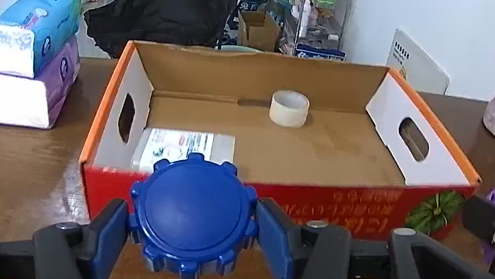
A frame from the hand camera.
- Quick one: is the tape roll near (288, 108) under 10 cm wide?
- Yes
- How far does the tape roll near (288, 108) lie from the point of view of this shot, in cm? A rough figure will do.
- Its depth is about 48 cm.
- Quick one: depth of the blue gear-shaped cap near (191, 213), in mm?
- Looks like 135 mm.
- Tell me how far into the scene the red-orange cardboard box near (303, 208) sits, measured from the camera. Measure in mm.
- Depth: 283 mm.
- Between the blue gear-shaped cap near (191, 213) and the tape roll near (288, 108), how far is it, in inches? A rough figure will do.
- Roughly 14 in.
